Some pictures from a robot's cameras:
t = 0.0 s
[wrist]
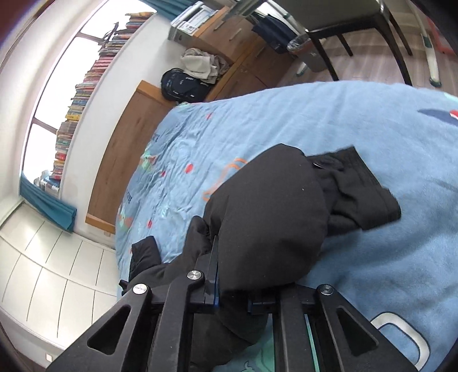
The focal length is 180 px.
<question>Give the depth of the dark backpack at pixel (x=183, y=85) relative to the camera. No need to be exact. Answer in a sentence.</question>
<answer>The dark backpack at pixel (x=183, y=85) lies at roughly 46 in from the camera.</answer>
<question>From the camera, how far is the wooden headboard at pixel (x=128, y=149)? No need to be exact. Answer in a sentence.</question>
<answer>The camera sees the wooden headboard at pixel (x=128, y=149) at a depth of 53 in.</answer>
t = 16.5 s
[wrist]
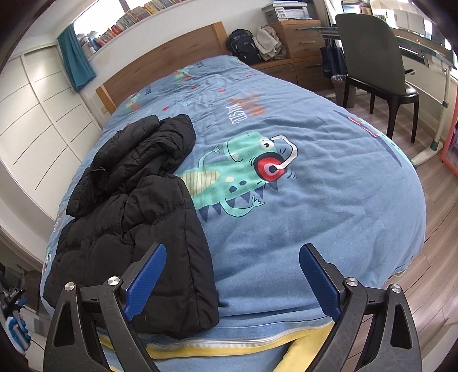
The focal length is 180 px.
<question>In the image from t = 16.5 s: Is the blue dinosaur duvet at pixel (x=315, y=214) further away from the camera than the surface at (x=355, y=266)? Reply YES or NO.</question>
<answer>YES</answer>
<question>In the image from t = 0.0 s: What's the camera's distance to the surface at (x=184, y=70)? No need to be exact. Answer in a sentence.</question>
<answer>From where the picture was taken, the surface at (x=184, y=70) is about 47 in away.</answer>
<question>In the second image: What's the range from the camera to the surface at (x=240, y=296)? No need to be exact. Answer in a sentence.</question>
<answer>The range from the camera to the surface at (x=240, y=296) is 8 in.</answer>
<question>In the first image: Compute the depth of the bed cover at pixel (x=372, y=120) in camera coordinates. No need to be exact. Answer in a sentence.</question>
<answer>Along the camera's viewing axis, the bed cover at pixel (x=372, y=120) is 5 in out.</answer>
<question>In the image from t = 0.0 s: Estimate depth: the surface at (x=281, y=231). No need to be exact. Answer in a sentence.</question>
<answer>The surface at (x=281, y=231) has a depth from the camera of 3 in.</answer>
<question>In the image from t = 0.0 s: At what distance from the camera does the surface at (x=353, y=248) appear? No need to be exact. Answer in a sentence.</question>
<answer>The surface at (x=353, y=248) has a depth from the camera of 4 in.</answer>
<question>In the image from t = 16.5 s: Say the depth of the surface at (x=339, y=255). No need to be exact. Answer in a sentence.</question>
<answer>The distance from the camera to the surface at (x=339, y=255) is 7 in.</answer>
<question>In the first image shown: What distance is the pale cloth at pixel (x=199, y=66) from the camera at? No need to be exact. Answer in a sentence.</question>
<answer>From where the picture was taken, the pale cloth at pixel (x=199, y=66) is about 43 in away.</answer>
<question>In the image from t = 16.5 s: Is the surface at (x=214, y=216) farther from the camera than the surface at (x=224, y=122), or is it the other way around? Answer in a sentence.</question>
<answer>Between the surface at (x=214, y=216) and the surface at (x=224, y=122), the greater distance from the camera belongs to the surface at (x=224, y=122).</answer>
